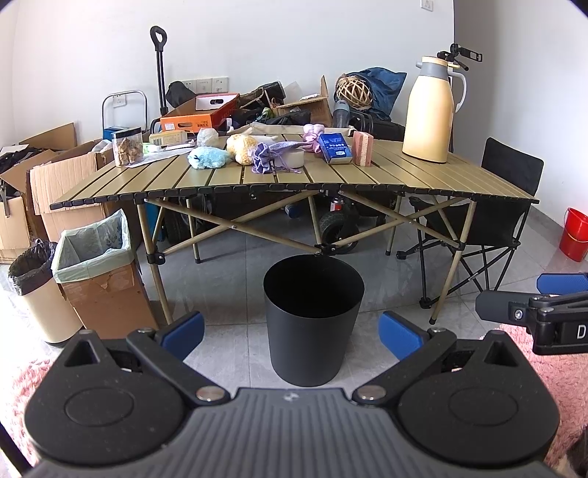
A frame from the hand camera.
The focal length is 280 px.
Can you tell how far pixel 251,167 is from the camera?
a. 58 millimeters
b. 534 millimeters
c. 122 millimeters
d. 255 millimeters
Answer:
b.
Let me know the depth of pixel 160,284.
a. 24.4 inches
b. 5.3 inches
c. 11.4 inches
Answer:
a.
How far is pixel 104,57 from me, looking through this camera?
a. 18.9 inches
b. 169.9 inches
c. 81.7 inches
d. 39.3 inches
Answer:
d.
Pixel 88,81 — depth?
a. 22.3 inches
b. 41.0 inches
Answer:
b.
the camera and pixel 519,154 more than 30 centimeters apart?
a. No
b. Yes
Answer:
b.
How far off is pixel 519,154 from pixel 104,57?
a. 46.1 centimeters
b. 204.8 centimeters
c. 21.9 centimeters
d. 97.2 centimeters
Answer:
b.
